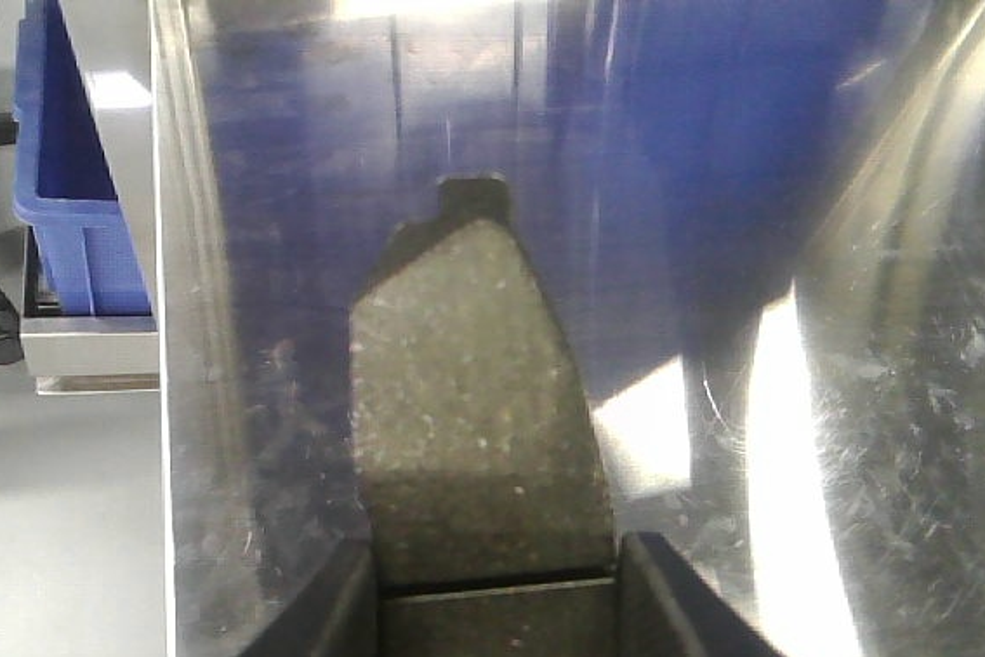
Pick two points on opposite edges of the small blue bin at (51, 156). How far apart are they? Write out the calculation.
Physical size ~ 29.0 cm
Opposite edges: (17, 44), (101, 315)
Apparent size = sqrt((101 - 17)**2 + (315 - 44)**2) = 284 px
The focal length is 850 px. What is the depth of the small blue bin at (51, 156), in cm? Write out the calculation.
Depth = focal length * physical size / apparent size = 850 * 29.0 / 284 = 86.8 cm
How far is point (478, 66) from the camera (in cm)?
44.1
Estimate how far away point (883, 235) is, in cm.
42.5
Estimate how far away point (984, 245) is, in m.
0.434
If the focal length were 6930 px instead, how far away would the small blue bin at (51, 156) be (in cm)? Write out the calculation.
Depth = focal length * physical size / apparent size = 6930 * 29.0 / 284 = 707.6 cm
